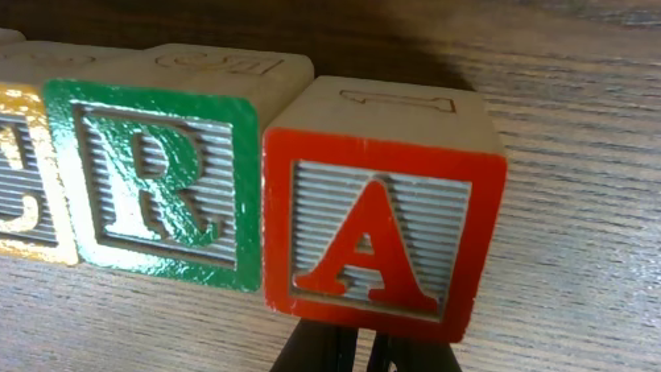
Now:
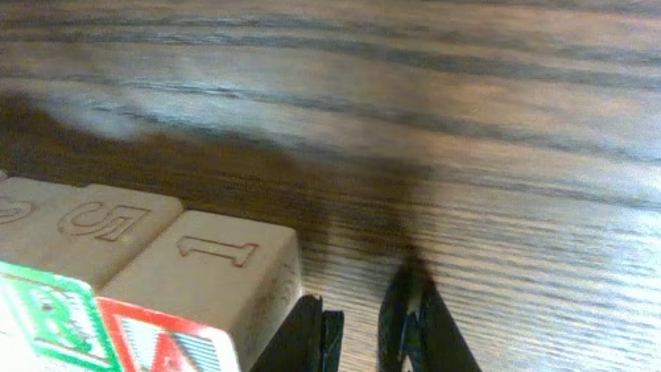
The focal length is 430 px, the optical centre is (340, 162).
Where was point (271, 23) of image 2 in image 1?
out of view
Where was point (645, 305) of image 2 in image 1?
out of view
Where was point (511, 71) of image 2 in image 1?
out of view
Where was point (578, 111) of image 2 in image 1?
out of view
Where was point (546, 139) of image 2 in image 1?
out of view
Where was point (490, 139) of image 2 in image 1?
out of view
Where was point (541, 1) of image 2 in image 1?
out of view
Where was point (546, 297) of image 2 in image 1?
out of view
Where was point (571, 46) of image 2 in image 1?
out of view
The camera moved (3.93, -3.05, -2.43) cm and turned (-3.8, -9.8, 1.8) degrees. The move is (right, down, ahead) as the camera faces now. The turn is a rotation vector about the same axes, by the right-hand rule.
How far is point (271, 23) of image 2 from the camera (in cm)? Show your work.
Same point in image 1: out of view, so can't triangulate
Depth by eye ≈ 7.9 cm
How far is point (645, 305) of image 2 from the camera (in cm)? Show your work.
Same point in image 1: out of view, so can't triangulate
Depth by eye ≈ 8.1 cm
